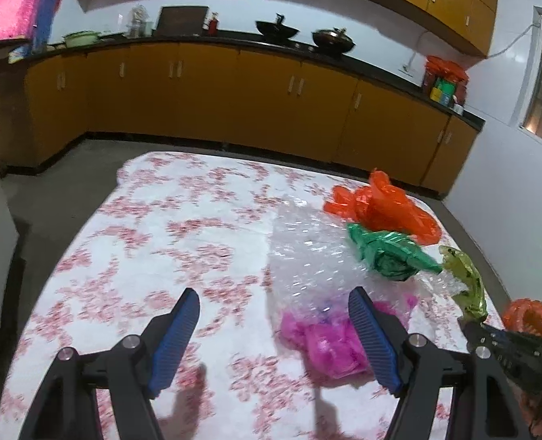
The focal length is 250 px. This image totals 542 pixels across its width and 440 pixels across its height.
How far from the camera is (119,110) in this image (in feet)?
4.488

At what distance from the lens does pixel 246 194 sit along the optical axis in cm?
32.9

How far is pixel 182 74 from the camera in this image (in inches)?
50.24

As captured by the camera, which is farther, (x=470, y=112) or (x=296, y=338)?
(x=470, y=112)

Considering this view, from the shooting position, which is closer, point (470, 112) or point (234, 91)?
point (234, 91)

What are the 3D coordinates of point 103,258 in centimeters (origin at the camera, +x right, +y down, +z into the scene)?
(-16.0, 3.5, 19.6)

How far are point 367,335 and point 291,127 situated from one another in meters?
1.576

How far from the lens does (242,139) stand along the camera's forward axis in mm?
1569

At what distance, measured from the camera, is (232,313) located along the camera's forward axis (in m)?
0.187

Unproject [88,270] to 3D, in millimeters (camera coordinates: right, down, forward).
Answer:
(-169, 45, 180)

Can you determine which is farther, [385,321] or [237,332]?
[237,332]

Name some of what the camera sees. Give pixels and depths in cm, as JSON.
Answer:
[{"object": "pink bag", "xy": [325, 346], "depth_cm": 14.3}, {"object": "orange bag", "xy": [382, 204], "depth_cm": 19.7}, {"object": "green bag", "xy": [388, 253], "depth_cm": 15.9}]

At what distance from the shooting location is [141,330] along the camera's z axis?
0.506 feet

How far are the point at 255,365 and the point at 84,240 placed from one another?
8.21 inches

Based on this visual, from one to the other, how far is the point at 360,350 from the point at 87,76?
2032mm

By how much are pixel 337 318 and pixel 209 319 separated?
9.7 centimetres

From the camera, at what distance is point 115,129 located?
1.449 meters

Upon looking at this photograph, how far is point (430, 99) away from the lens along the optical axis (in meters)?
1.338
